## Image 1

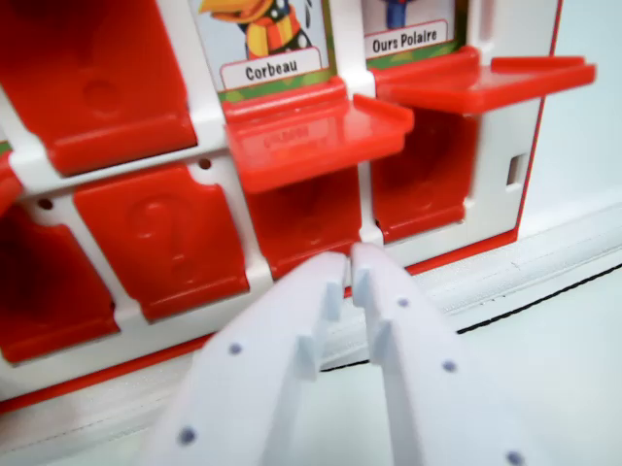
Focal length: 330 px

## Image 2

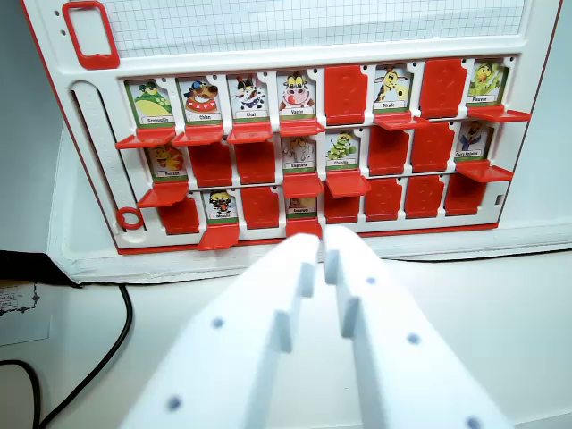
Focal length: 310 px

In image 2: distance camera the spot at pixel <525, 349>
247 mm
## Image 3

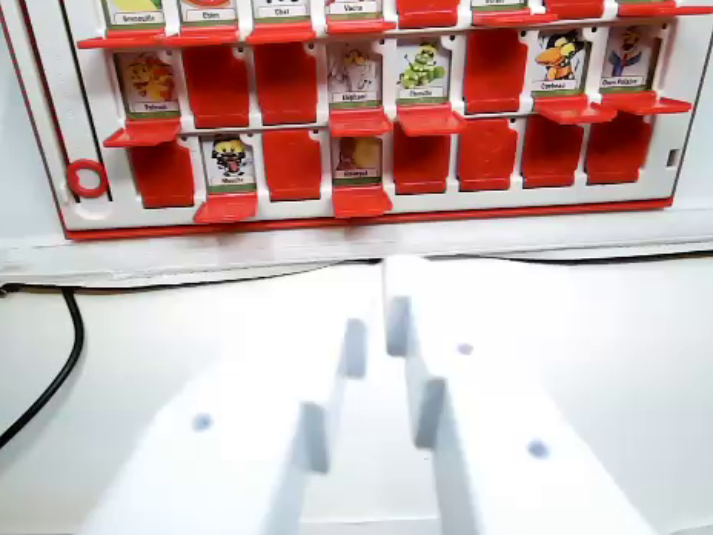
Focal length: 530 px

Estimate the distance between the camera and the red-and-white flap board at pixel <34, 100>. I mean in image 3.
231 mm
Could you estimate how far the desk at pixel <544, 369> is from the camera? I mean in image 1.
121 mm
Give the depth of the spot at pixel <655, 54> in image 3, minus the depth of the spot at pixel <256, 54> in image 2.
61 mm
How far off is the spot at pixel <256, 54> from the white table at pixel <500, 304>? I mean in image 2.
273 mm
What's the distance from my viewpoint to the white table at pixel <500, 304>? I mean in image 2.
260 mm
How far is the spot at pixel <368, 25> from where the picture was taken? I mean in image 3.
224 mm
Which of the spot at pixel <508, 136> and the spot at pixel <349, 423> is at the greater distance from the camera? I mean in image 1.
the spot at pixel <349, 423>
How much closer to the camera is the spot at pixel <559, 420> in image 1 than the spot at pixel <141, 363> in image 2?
131 mm
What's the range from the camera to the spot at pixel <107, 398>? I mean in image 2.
237 mm
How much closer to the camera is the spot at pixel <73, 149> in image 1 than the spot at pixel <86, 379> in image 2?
172 mm
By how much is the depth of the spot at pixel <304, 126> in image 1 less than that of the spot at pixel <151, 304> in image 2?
203 mm
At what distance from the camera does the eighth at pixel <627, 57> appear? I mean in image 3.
252 mm
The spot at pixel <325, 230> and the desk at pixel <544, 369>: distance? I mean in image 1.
100 mm
